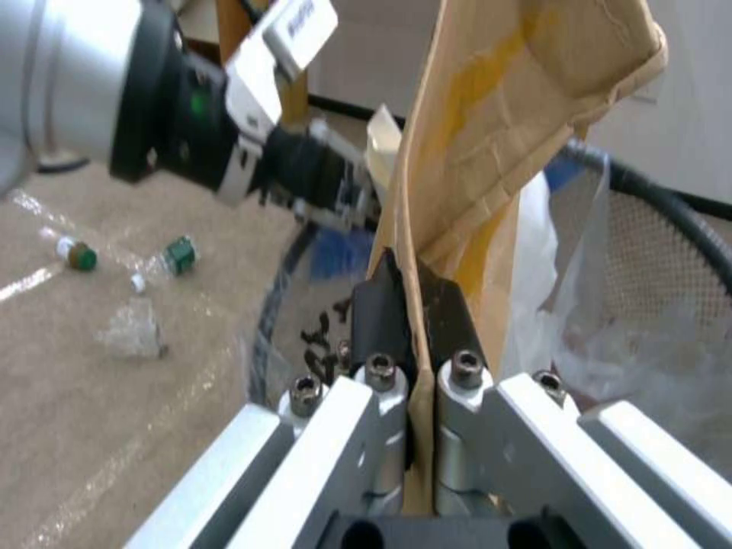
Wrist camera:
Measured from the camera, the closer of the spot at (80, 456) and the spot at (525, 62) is the spot at (525, 62).
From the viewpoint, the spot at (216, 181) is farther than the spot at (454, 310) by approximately 10.4 centimetres.
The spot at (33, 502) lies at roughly 58.0 centimetres from the camera.
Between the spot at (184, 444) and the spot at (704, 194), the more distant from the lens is the spot at (704, 194).
